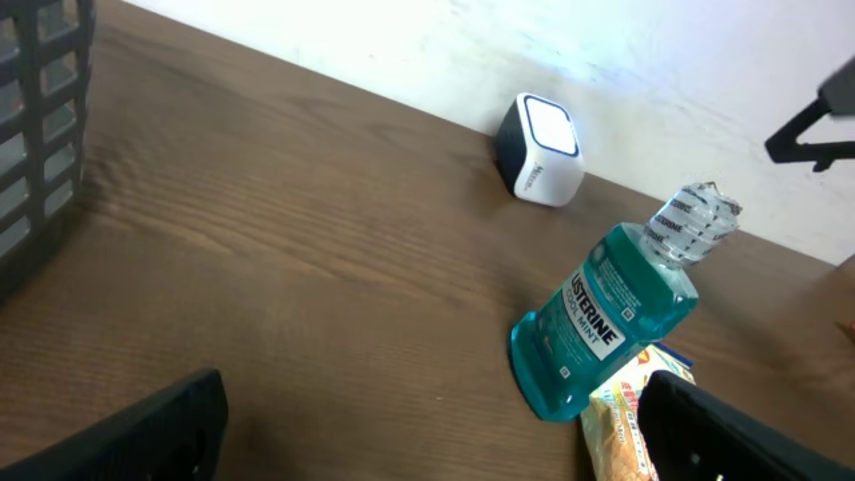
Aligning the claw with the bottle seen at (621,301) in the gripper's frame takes 10.8 centimetres to the right and 6.5 centimetres down.
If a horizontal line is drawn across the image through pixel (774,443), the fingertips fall above it.
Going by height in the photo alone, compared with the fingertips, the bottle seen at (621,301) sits higher.
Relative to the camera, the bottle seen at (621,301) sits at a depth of 24.4 centimetres.
